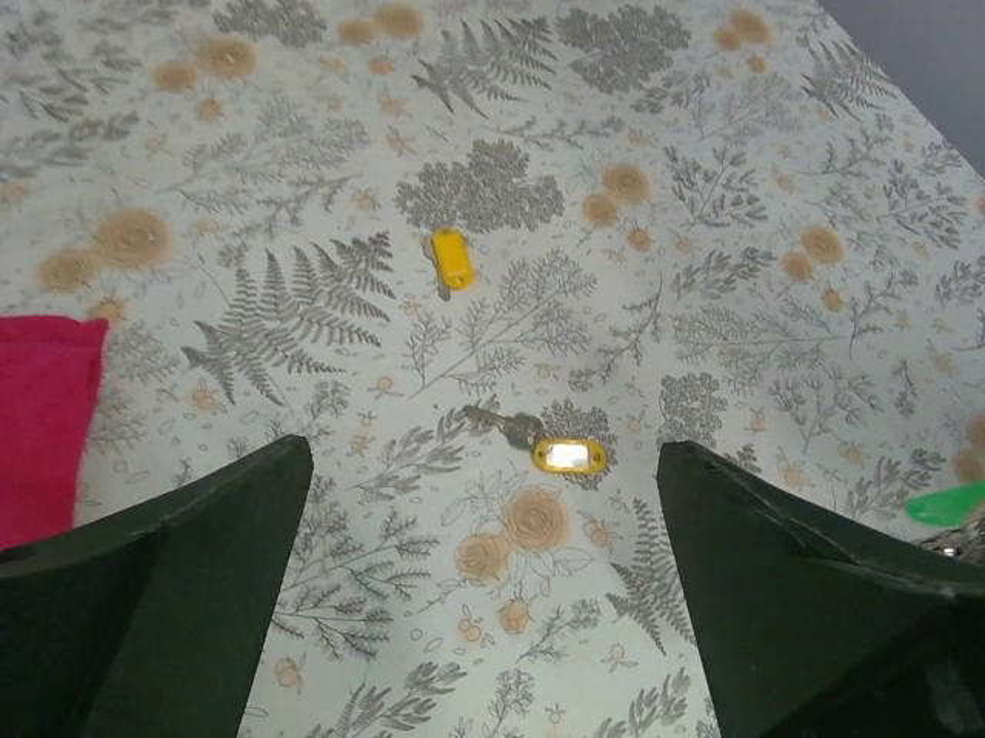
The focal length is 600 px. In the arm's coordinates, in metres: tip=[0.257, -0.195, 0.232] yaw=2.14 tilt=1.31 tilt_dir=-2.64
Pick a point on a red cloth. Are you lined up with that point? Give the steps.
Red cloth: pixel (50, 354)
Spot straight below the gripper: (397, 562)
Error right in the picture ≈ -0.196 m
Error up in the picture ≈ 0.100 m
Picture right, in the arm's axes = (cos(yaw), sin(yaw)) = (cos(2.14), sin(2.14)) = (-0.539, 0.842)
Picture up, in the arm's axes = (-sin(yaw), cos(yaw)) = (-0.842, -0.539)
Move = error right × picture right + error up × picture up = -0.196 × (-0.539, 0.842) + 0.100 × (-0.842, -0.539) = (0.021, -0.219) m
Target = tip + move = (0.257, -0.195) + (0.021, -0.219) = (0.278, -0.414) m
Distance to move = √(0.021² + (-0.219)²) = 0.220 m
Lined up (within 0.02 m)? 0.220 ≥ 0.02, so no
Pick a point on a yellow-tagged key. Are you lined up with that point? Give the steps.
Yellow-tagged key: pixel (556, 454)
Spot straight below the gripper: (397, 562)
Error right in the picture ≈ 0.097 m
Error up in the picture ≈ 0.068 m
Picture right, in the arm's axes = (cos(yaw), sin(yaw)) = (cos(2.14), sin(2.14)) = (-0.539, 0.842)
Picture up, in the arm's axes = (-sin(yaw), cos(yaw)) = (-0.842, -0.539)
Move = error right × picture right + error up × picture up = 0.097 × (-0.539, 0.842) + 0.068 × (-0.842, -0.539) = (-0.110, 0.045) m
Target = tip + move = (0.257, -0.195) + (-0.110, 0.045) = (0.147, -0.150) m
Distance to move = √((-0.110)² + 0.045²) = 0.119 m
Lined up (within 0.02 m)? 0.119 ≥ 0.02, so no
